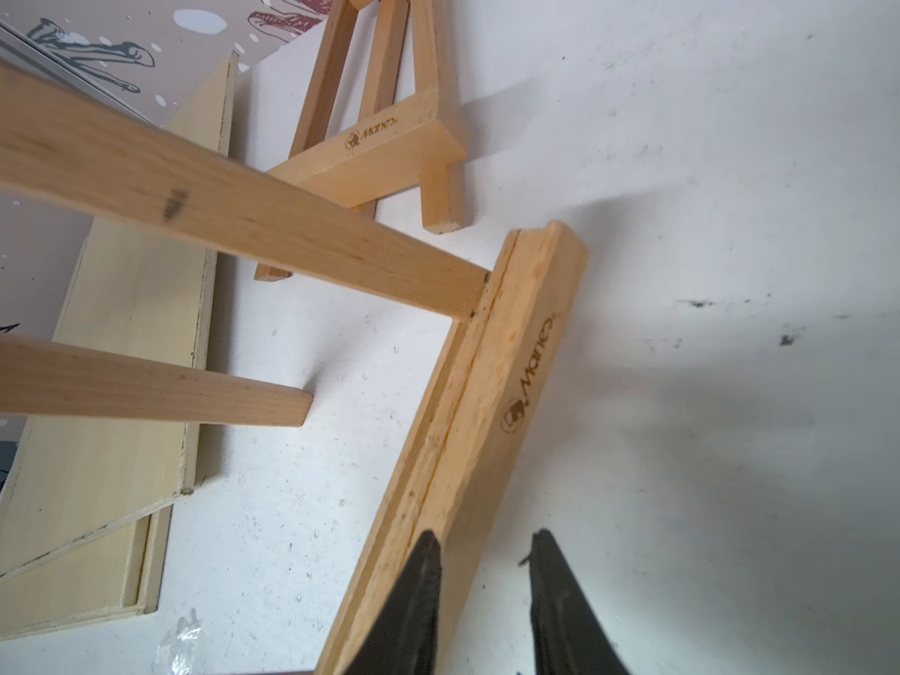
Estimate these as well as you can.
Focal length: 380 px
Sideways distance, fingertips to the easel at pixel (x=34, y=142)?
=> To line the gripper up with the easel at pixel (x=34, y=142), it needs to move 8.4 centimetres to the left.
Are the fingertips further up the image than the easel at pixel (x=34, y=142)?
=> No.
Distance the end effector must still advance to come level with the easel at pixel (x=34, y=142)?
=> The axial distance from the jaws to the easel at pixel (x=34, y=142) is 1.4 centimetres.
